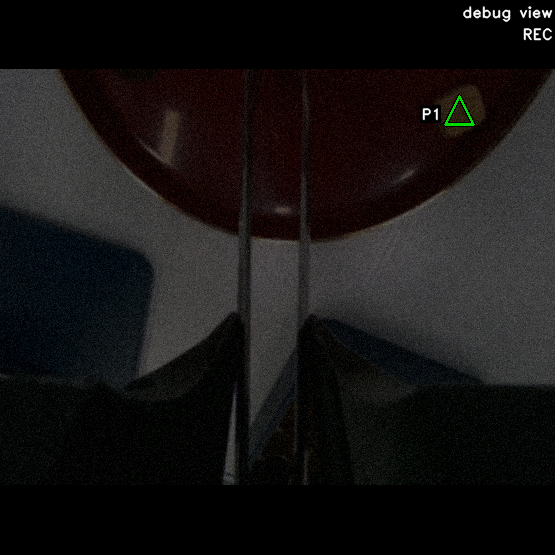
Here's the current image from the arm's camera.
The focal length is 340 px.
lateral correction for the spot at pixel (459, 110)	right
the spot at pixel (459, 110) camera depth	0.205 m
